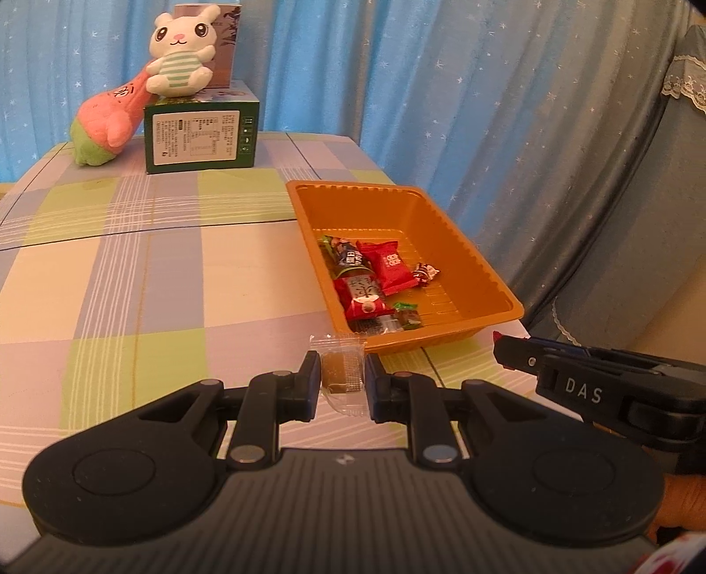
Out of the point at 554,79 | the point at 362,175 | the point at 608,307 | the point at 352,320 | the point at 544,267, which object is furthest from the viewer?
the point at 544,267

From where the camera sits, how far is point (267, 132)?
2.413 feet

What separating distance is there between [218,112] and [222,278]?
0.310 m

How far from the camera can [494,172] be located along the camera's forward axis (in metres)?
0.982

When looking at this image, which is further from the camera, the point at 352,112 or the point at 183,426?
the point at 352,112

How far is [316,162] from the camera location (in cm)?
64.2

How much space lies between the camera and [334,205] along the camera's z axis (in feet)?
1.489

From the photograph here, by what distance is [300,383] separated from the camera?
0.103m

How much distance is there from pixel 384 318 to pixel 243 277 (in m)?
0.165

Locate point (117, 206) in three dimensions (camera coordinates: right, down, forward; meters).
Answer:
(-0.343, -0.111, 0.405)

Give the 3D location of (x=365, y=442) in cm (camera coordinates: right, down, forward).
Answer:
(1.8, 13.7, 25.5)

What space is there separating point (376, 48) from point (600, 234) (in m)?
1.012

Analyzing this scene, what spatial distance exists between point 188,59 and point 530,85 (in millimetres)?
906

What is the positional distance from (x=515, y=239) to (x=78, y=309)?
48.82 inches

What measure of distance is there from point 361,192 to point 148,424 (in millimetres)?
433

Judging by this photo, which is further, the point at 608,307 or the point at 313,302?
the point at 608,307

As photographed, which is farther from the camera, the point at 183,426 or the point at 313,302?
the point at 313,302

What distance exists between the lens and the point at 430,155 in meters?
0.888

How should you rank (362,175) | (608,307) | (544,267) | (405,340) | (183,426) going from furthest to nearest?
(544,267) → (608,307) → (362,175) → (405,340) → (183,426)

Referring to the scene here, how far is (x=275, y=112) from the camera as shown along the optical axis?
813mm

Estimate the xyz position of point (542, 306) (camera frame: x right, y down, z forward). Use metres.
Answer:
(0.876, 0.118, 1.278)

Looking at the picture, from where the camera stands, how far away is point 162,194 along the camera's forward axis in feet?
1.470

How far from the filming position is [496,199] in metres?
1.052
